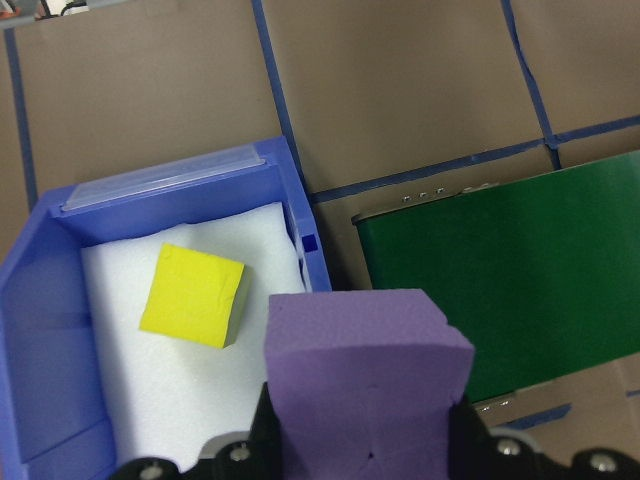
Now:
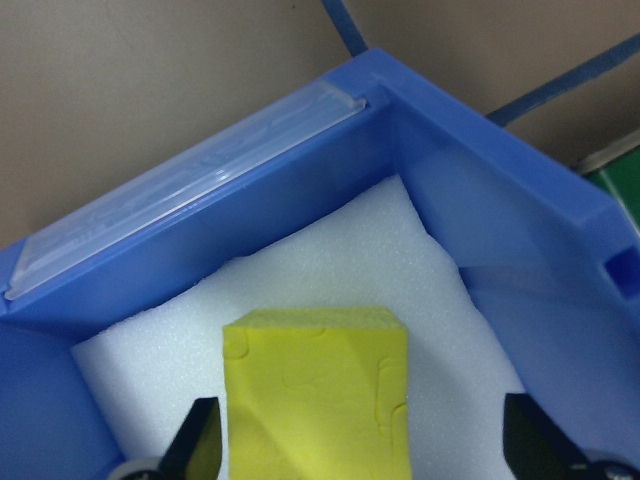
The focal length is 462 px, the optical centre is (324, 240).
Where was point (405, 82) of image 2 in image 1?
[283, 157]
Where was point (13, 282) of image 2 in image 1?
[67, 203]
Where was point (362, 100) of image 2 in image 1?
[263, 159]
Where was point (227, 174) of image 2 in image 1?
[188, 177]
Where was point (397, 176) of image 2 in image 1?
[280, 203]
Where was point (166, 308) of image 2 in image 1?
[138, 241]
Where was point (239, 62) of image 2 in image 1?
[220, 121]
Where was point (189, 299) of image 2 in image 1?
[152, 239]
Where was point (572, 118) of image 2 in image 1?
[395, 200]
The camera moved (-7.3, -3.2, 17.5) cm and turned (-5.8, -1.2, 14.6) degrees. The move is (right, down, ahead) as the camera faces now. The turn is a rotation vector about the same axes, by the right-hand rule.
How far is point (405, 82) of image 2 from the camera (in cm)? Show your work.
In image 1: (283, 157)
Lens distortion: small
With the camera's turn undone = (283, 157) rotated by (5.8, 1.2, -14.6) degrees = (266, 121)
Disparity in x = 266 − 405 = -139 px
Pixels from centre = 266 − 324 = -58 px
Depth = (focal length × move right − pixels from centre × move ahead) / disparity = (462 × (-7.3) − (-58) × 17.5) / (-139) = (-3372.6 − (-1015)) / (-139) = -2357.6 / (-139) = 17.0 cm
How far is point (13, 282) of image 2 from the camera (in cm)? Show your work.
In image 1: (67, 203)
Lens distortion: small
With the camera's turn undone = (67, 203) rotated by (5.8, 1.2, -14.6) degrees = (71, 221)
Disparity in y = 221 − 282 = -61 px
Pixels from centre = 221 − 240 = -19 px
Depth = (focal length × move down − pixels from centre × move ahead) / disparity = (462 × (-3.2) − (-19) × 17.5) / (-61) = (-1478.4 − (-332.5)) / (-61) = -1145.9 / (-61) = 18.8 cm
